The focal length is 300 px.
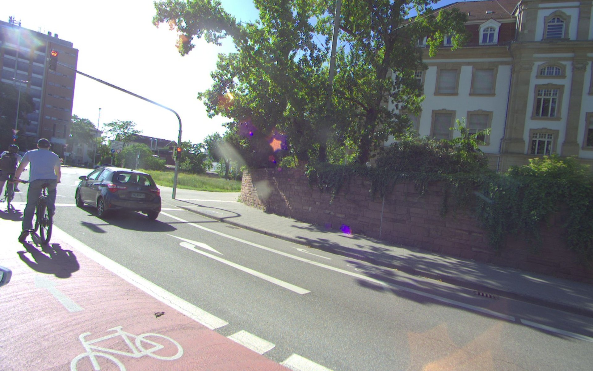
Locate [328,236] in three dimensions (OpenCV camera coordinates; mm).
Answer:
(1110, 1473, 10918)

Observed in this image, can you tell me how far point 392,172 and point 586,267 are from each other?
5.71 meters

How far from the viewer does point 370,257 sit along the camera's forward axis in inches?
324

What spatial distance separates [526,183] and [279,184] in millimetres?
10682

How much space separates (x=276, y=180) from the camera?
16544mm

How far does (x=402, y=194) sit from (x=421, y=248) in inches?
74.5

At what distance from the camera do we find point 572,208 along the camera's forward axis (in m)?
7.95

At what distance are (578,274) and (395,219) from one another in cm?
496

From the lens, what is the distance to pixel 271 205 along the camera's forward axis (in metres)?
16.9

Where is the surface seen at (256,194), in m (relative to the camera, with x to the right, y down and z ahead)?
(-2.55, 0.04, 18.99)

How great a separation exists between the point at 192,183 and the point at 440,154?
84.3 ft

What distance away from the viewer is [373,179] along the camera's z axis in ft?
37.4

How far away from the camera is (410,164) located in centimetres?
1088

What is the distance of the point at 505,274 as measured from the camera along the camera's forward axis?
26.1 feet

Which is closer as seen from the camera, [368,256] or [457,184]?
[368,256]

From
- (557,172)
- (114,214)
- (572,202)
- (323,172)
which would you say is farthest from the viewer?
(323,172)

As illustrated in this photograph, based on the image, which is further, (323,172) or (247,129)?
(247,129)

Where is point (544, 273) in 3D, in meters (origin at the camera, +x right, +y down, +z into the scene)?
(6.71, 2.08, 8.31)

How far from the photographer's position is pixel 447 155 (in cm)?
1044

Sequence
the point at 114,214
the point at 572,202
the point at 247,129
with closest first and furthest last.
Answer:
the point at 572,202 → the point at 114,214 → the point at 247,129

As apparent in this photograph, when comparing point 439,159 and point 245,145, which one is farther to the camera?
point 245,145

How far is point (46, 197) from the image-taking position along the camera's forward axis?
579 centimetres

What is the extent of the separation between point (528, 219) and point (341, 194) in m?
6.26
